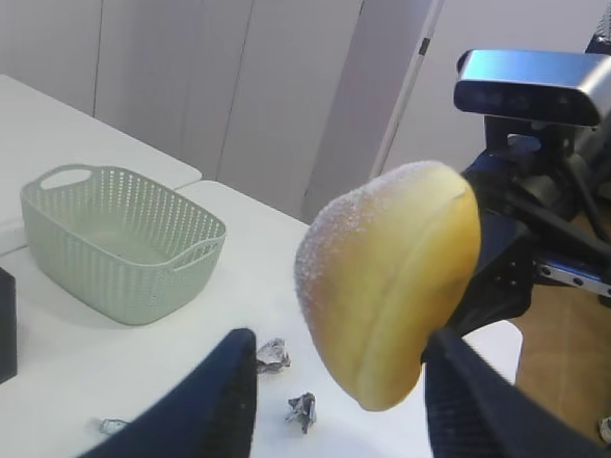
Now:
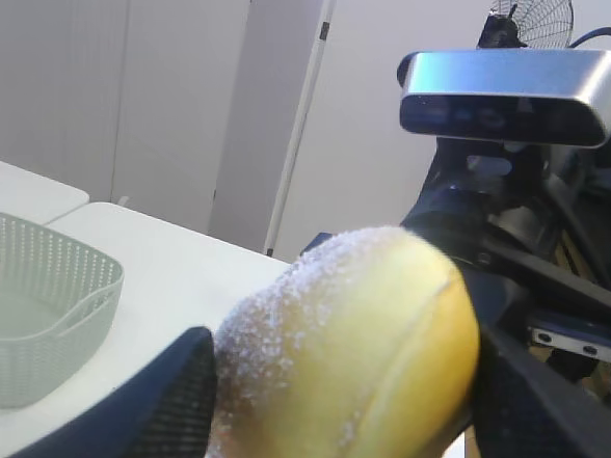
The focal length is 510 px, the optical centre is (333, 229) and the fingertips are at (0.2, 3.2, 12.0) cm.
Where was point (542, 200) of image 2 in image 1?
[562, 173]
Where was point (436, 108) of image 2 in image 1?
[480, 91]
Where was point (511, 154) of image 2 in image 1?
[536, 131]
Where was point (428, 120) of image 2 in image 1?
[474, 100]
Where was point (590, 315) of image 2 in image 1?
[583, 257]
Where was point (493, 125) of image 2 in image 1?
[521, 106]
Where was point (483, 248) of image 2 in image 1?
[507, 202]
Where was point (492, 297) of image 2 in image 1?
[505, 234]
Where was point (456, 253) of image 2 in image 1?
[488, 206]
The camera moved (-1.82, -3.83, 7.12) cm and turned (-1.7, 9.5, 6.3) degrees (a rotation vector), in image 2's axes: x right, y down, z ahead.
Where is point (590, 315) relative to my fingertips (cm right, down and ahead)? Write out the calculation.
Same point in image 1: (583, 257)
Lens distortion: small
With the camera's turn undone = (583, 257) rotated by (1.7, -9.5, -6.3) degrees = (486, 219)
Parallax in x = 486 - 590 = -104 px
Pixels from centre = 486 - 333 = 153 px
Depth = (focal length * move right - pixels from centre * move ahead) / parallax = (510 * (-1.82) - 153 * 7.12) / (-104) = (-928.2 - 1089.36) / (-104) = -2017.56 / (-104) = 19.4 cm
Right of the camera = (x - centre x) * depth / focal length = (590 - 333) * 19.4 / 510 = 9.8 cm
Down from the camera = (y - centre y) * depth / focal length = (315 - 229) * 19.4 / 510 = 3.3 cm
From the fingertips = (right, down, depth) - fingertips = (9.8, 3.3, 19.4) - (0.2, 3.2, 12.0) = (9.6, 0.1, 7.4) cm
Is that point where the fingertips would close? no
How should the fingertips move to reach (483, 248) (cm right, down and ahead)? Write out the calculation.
Same point in image 1: (507, 202)
Lens distortion: small
With the camera's turn undone = (507, 202) rotated by (1.7, -9.5, -6.3) degrees = (413, 174)
Parallax in y = 174 - 248 = -74 px
Pixels from centre = 174 - 229 = -55 px
Depth = (focal length * move down - pixels from centre * move ahead) / parallax = (510 * (-3.83) - (-55) * 7.12) / (-74) = (-1953.3 - (-391.6)) / (-74) = -1561.7 / (-74) = 21.1 cm
Right of the camera = (x - centre x) * depth / focal length = (483 - 333) * 21.1 / 510 = 6.2 cm
Down from the camera = (y - centre y) * depth / focal length = (248 - 229) * 21.1 / 510 = 0.8 cm
From the fingertips = (right, down, depth) - fingertips = (6.2, 0.8, 21.1) - (0.2, 3.2, 12.0) = (6.0, -2.4, 9.1) cm
Is that point where the fingertips would close? no
